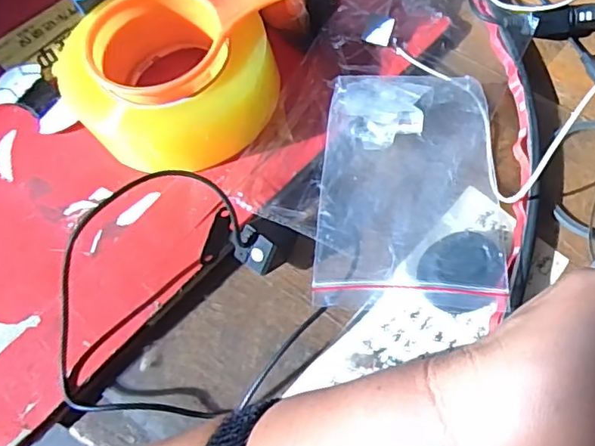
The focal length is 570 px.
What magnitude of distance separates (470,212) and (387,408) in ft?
0.562

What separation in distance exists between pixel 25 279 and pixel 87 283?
0.035 m

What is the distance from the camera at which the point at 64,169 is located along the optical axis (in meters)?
0.390

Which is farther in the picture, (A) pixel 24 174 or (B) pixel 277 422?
(A) pixel 24 174

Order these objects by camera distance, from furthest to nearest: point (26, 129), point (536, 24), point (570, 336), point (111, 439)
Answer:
point (26, 129) → point (536, 24) → point (111, 439) → point (570, 336)

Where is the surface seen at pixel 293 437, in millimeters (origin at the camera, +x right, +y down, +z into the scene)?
(1, 80, 231)

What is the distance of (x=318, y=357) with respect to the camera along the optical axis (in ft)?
1.082

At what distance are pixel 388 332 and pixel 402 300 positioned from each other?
2.0cm

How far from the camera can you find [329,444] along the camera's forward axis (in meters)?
0.222

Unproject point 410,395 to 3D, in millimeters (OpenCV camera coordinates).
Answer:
(43, 63, 215)

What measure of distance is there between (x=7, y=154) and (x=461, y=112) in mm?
290

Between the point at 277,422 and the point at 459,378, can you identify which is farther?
the point at 277,422

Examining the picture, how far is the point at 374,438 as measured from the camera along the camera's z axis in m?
0.215

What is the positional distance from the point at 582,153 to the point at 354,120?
0.155 m

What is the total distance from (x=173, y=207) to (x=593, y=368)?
257 millimetres

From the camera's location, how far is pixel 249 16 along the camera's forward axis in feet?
1.134

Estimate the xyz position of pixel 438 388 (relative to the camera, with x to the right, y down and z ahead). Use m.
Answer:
(0.053, 0.060, 0.212)

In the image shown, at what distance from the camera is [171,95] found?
1.099ft

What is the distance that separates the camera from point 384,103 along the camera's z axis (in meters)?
0.350

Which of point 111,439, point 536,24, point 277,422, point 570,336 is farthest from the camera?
point 536,24

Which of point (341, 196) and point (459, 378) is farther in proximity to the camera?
point (341, 196)

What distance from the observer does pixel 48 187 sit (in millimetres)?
385

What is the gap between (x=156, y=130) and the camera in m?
0.347
